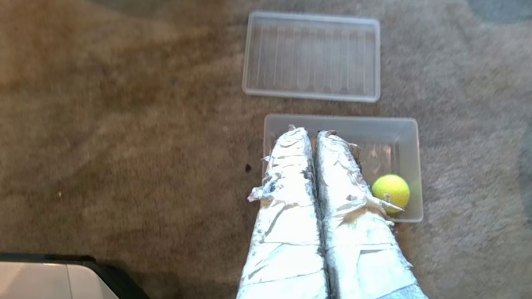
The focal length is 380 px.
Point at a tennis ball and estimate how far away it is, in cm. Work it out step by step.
Position in the image: (390, 189)
Edge pixels: (375, 181), (409, 196)
Size in pixels = √((409 - 375)² + (196 - 181)²) = 37 px
Actual size ≈ 6.1 cm
Distance = focal length × actual size / size in pixels = 380 × 6.1 / 37 = 62.6 cm
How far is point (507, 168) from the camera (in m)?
0.715
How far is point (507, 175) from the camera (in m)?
0.711
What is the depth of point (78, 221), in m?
0.686
